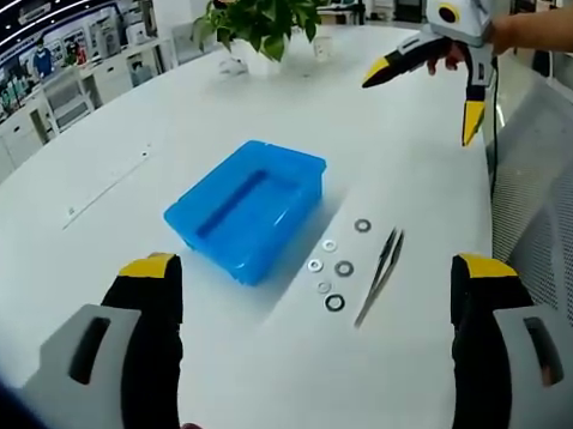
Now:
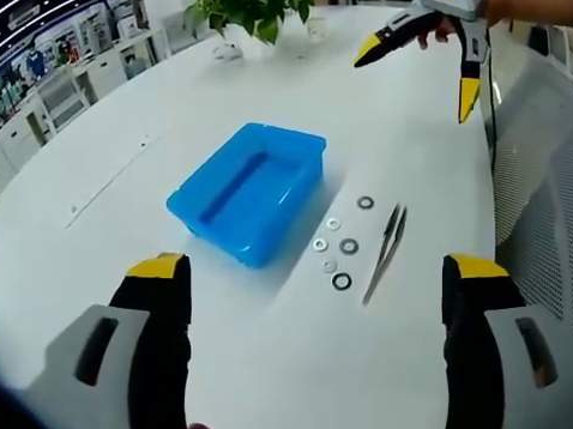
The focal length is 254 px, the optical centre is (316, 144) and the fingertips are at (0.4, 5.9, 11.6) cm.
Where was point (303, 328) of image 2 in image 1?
[295, 347]
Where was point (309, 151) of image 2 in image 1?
[309, 172]
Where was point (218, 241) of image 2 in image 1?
[214, 256]
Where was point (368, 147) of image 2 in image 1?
[369, 170]
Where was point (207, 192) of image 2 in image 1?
[206, 206]
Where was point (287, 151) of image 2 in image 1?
[287, 170]
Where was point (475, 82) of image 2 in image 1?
[479, 105]
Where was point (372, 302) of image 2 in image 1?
[365, 323]
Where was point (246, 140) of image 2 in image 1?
[247, 157]
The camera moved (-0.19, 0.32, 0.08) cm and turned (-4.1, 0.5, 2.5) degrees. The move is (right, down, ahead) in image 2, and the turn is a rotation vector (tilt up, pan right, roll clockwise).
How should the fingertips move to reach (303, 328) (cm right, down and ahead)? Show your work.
Same point in image 1: (295, 347)
Lens distortion: too large to triangulate
Depth by eye ≈ 17.7 cm
Right of the camera ≈ -1.1 cm
Down from the camera ≈ 16.0 cm
From the fingertips = (right, down, depth) - fingertips = (-1.1, 16.0, 17.7) - (0.4, 5.9, 11.6) = (-1.5, 10.1, 6.1) cm
Would closing now pinch that exact spot? no
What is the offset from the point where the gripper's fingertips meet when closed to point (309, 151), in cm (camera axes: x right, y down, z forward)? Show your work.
Same point in image 1: (309, 172)
Lens distortion: small
Corrected for the turn = (309, 172) rotated by (4.1, -0.5, -2.5) degrees = (308, 154)
Disparity in y = 154 - 151 = 3 px, too small to triangulate
Depth by eye ≈ 31.5 cm
Right of the camera = (x - centre x) * depth / focal length = (309 - 316) * 31.5 / 254 = -0.9 cm
Down from the camera = (y - centre y) * depth / focal length = (151 - 144) * 31.5 / 254 = 0.9 cm
From the fingertips = (right, down, depth) - fingertips = (-0.9, 0.9, 31.5) - (0.4, 5.9, 11.6) = (-1.3, -5.0, 19.9) cm
Would closing now pinch that exact spot? no
